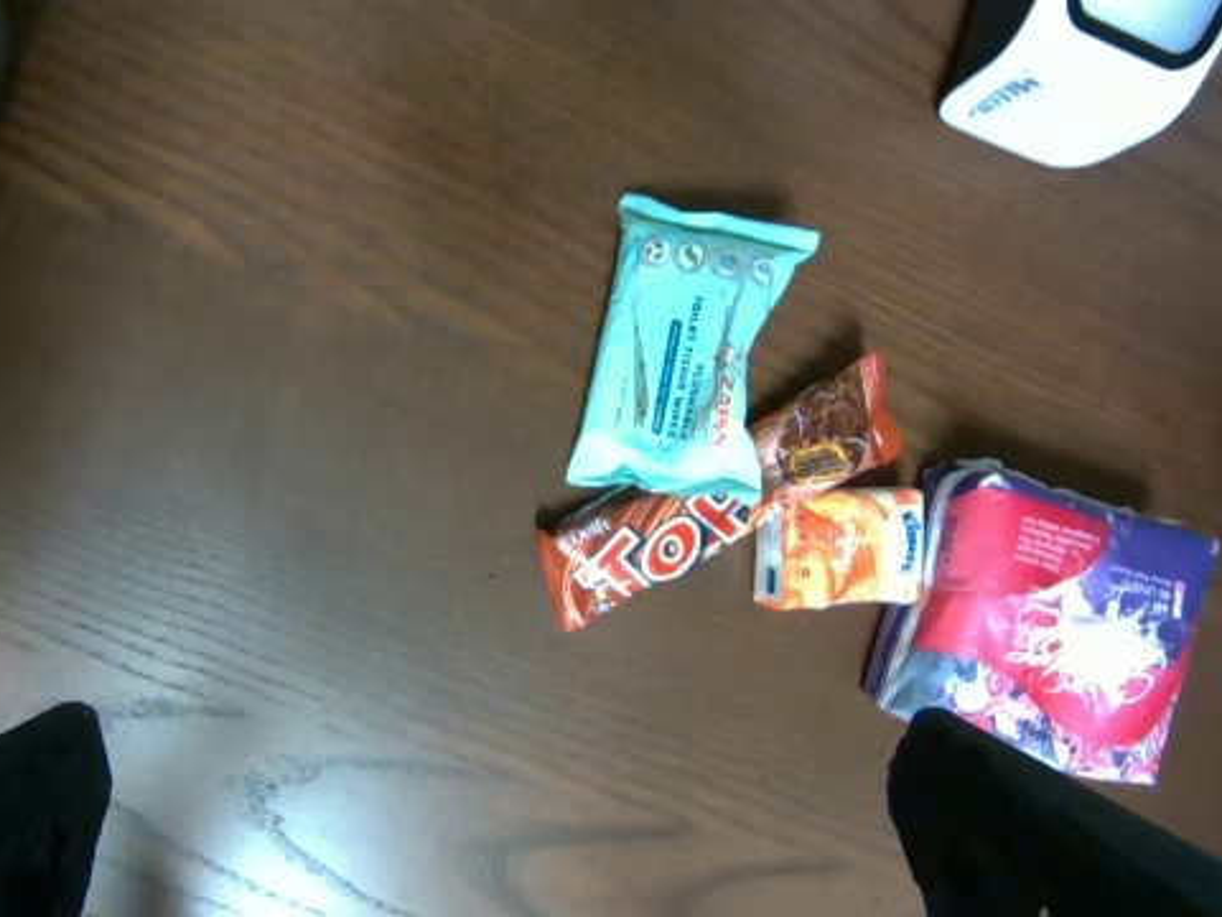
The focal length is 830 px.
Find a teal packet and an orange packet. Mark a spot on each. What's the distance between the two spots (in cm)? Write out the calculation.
Teal packet: at (706, 263), depth ≈ 34.6 cm
Orange packet: at (836, 538), depth ≈ 37.2 cm
Difference across the image ≈ 13.5 cm
Depth difference = 37.2 − 34.6 = 2.6 cm
Distance = √(difference across the image² + depth difference²) = √(13.5² + 2.6²) = 13.7 cm
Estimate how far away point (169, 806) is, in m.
0.358
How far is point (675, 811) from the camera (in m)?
0.399
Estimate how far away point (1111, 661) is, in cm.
36.3
